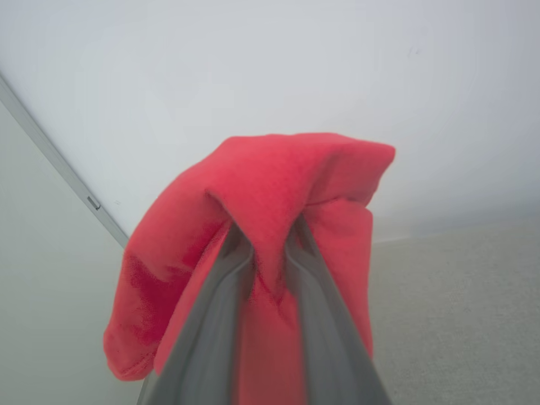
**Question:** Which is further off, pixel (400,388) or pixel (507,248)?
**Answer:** That's pixel (507,248).

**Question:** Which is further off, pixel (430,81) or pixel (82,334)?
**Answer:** That's pixel (82,334).

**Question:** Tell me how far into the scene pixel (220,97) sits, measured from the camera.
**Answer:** Depth: 18.5 inches.

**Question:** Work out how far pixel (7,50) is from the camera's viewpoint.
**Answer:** It's 17.2 inches away.

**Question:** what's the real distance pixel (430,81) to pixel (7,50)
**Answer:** Somewhere around 27.0 inches.

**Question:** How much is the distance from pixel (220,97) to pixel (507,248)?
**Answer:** Around 19.8 inches, point to point.

